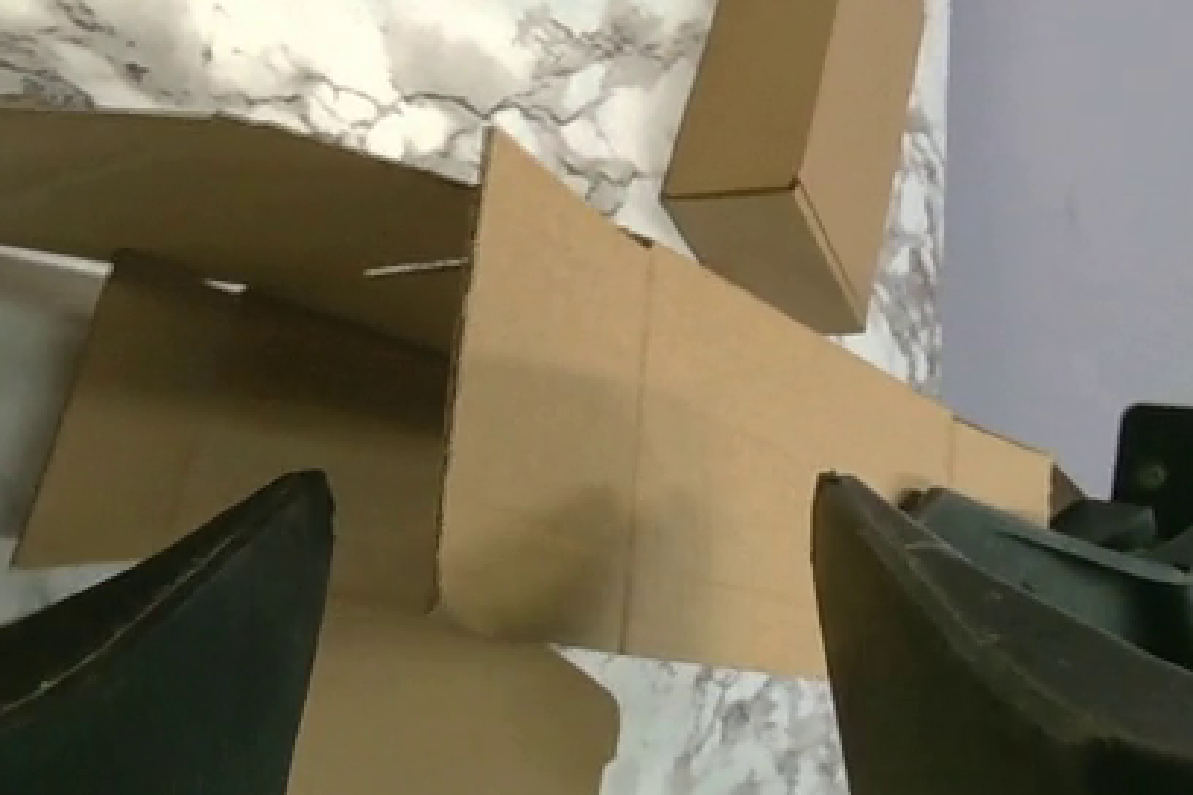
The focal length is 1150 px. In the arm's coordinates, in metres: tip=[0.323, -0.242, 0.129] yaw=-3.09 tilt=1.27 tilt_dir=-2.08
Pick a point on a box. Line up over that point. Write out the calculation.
Box: pixel (788, 156)
Spot straight below the gripper: (567, 506)
Gap right in the image ≈ 0.240 m
Gap up in the image ≈ 0.107 m
Image right, in the arm's axes = (cos(yaw), sin(yaw)) = (cos(-3.09), sin(-3.09)) = (-0.999, -0.052)
Image up, in the arm's axes = (-sin(yaw), cos(yaw)) = (0.052, -0.999)
Move = gap right × image right + gap up × image up = 0.240 × (-0.999, -0.052) + 0.107 × (0.052, -0.999) = (-0.234, -0.119) m
Target = tip + move = (0.323, -0.242) + (-0.234, -0.119) = (0.089, -0.361) m
Length of the move = √((-0.234)² + (-0.119)²) = 0.263 m
Lined up already (within 0.02 m)? 0.263 ≥ 0.02, so no
